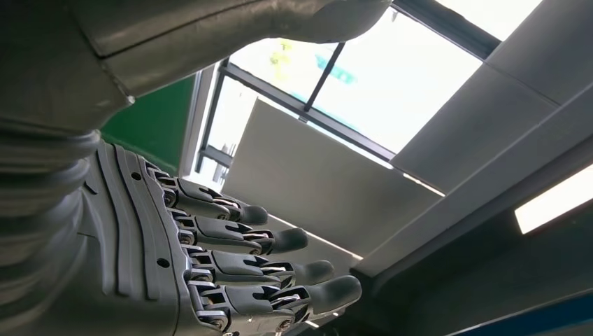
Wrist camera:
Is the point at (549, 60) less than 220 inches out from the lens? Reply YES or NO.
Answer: YES
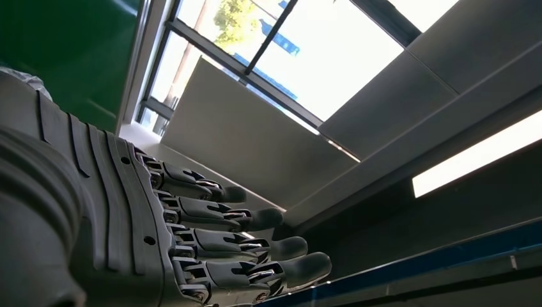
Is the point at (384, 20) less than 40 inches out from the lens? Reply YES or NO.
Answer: NO
